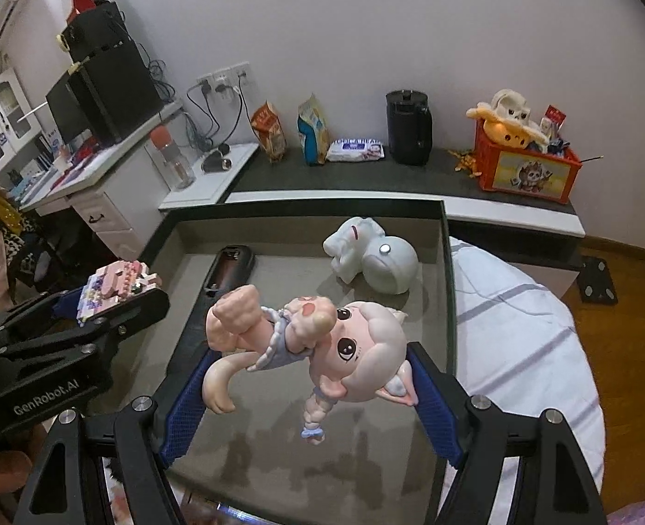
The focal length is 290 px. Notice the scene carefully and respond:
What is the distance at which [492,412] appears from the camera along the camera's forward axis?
0.204ft

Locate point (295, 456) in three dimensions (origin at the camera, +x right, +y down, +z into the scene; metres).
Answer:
(-0.017, 0.130, 0.160)

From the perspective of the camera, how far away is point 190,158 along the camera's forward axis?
3.508ft

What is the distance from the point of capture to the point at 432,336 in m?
0.195

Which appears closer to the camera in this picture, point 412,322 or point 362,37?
point 412,322

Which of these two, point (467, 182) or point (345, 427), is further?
point (467, 182)

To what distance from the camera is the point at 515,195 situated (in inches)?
27.72

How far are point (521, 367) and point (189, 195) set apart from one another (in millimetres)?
1046

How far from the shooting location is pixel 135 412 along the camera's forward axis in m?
0.059

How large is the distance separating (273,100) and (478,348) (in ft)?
3.396

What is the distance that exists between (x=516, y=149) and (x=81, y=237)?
198.0 cm

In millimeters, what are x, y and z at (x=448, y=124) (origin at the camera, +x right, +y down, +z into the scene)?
(435, -473, 827)

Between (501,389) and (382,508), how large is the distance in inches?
4.52

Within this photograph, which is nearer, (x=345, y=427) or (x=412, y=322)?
(x=345, y=427)

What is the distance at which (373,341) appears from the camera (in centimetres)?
9.1

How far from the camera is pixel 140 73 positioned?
75.8 cm

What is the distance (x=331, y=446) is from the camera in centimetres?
16.1

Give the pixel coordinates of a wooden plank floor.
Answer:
[629,288]
